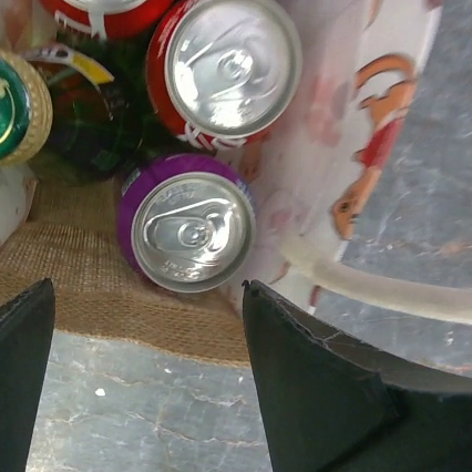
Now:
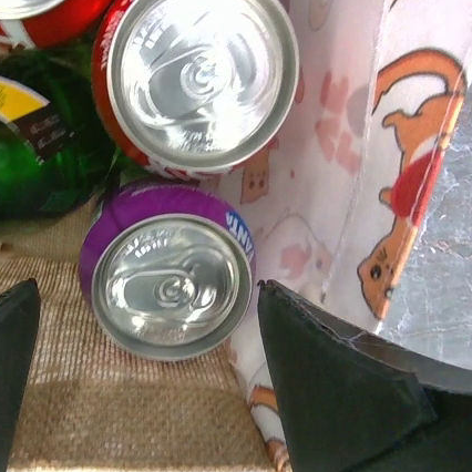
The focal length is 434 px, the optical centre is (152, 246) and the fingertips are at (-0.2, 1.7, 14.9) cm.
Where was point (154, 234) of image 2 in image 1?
[184, 188]
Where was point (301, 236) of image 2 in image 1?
[285, 203]
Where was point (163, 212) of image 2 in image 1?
[192, 170]
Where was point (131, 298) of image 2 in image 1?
[160, 238]
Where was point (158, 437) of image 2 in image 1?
[185, 337]
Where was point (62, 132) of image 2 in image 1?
[122, 101]
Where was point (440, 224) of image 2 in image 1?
[396, 225]
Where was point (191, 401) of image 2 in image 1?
[207, 321]
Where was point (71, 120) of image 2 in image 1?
[127, 95]
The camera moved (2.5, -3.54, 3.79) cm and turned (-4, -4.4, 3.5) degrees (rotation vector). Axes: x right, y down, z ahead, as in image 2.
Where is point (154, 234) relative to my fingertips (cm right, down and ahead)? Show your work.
Match in image 1: (184, 188)
Lens distortion: small
Without the rotation = (184, 188) rotated by (4, 4.4, -3.5) degrees = (214, 153)
Shift in y = 153 - 234 = -81 px
Pixels from centre = 153 - 246 = -93 px
Depth = (focal length * move down - pixels from centre * move ahead) / shift = (434 * (-3.54) - (-93) * 3.79) / (-81) = (-1536.36 - (-352.47)) / (-81) = -1183.89 / (-81) = 14.6 cm
Right of the camera = (x - centre x) * depth / focal length = (154 - 152) * 14.6 / 434 = 0.1 cm
Down from the camera = (y - centre y) * depth / focal length = (234 - 246) * 14.6 / 434 = -0.4 cm
From the fingertips = (right, down, depth) - fingertips = (0.1, -0.4, 14.6) - (-0.2, 1.7, 14.9) = (0.3, -2.1, -0.3) cm
If I closed now, would that point be between the fingertips? maybe
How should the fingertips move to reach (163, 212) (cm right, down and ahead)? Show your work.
Match in image 1: (192, 170)
Lens distortion: small
Without the rotation = (192, 170) rotated by (4, 4.4, -3.5) degrees = (221, 134)
Shift in y = 134 - 212 = -78 px
Pixels from centre = 134 - 246 = -112 px
Depth = (focal length * move down - pixels from centre * move ahead) / shift = (434 * (-3.54) - (-112) * 3.79) / (-78) = (-1536.36 - (-424.48)) / (-78) = -1111.88 / (-78) = 14.3 cm
Right of the camera = (x - centre x) * depth / focal length = (163 - 152) * 14.3 / 434 = 0.4 cm
Down from the camera = (y - centre y) * depth / focal length = (212 - 246) * 14.3 / 434 = -1.1 cm
From the fingertips = (right, down, depth) - fingertips = (0.4, -1.1, 14.3) - (-0.2, 1.7, 14.9) = (0.6, -2.8, -0.6) cm
If I closed now, would that point be between the fingertips? no
